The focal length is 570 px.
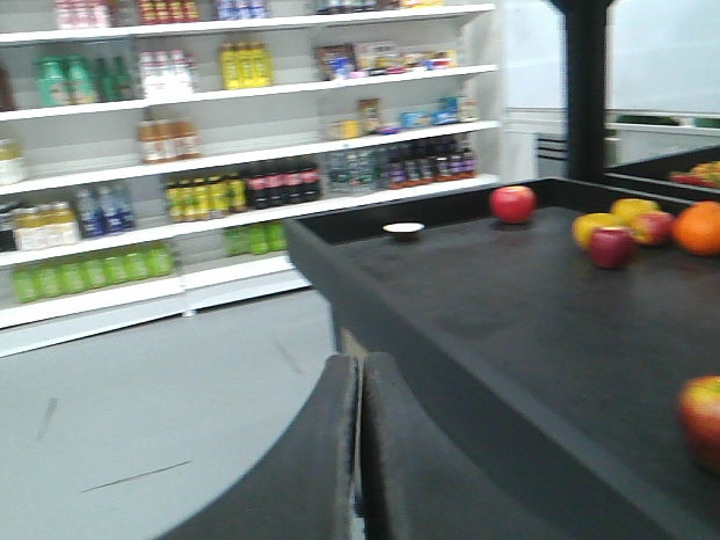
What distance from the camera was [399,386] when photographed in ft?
0.334

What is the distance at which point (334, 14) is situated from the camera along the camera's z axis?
2899 millimetres

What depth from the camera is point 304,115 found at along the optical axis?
10.599 ft

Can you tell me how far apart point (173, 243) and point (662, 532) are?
3.040m

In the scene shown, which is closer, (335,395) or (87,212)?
(335,395)

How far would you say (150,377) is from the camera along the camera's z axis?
90.40 inches

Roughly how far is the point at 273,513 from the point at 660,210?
50.78 inches

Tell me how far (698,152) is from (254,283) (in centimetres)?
203.5

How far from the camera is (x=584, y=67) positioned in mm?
1371

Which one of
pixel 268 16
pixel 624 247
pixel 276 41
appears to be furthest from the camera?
pixel 276 41

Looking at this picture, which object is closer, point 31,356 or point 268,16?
point 31,356

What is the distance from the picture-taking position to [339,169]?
3.261 m

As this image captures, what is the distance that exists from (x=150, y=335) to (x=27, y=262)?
69.0 centimetres

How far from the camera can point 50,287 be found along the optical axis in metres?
2.792

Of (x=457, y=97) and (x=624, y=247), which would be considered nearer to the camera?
(x=624, y=247)

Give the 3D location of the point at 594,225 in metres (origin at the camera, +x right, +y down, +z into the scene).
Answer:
(0.436, -0.083, 1.075)

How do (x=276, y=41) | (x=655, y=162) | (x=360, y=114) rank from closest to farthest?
(x=655, y=162)
(x=276, y=41)
(x=360, y=114)

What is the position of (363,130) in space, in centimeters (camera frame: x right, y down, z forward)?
(1.8, -80.3, 327.3)

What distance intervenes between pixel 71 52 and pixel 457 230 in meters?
2.297

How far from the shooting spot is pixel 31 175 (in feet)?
9.225

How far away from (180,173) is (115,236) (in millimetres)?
490

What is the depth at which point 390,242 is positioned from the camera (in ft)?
4.187

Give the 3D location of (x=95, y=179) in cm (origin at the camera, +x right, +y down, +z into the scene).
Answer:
(-122.6, -42.3, 266.8)
